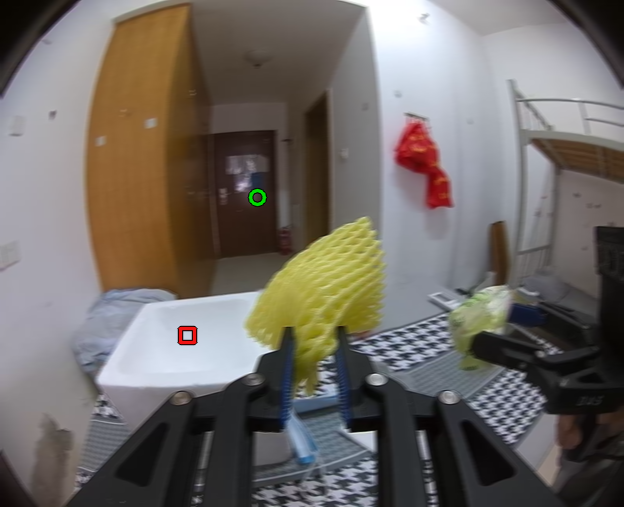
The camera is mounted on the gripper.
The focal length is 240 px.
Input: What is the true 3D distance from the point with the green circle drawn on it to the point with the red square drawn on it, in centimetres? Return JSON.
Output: {"value_cm": 363}
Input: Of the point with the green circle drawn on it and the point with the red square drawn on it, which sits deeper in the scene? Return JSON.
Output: {"value": "point with the green circle drawn on it"}
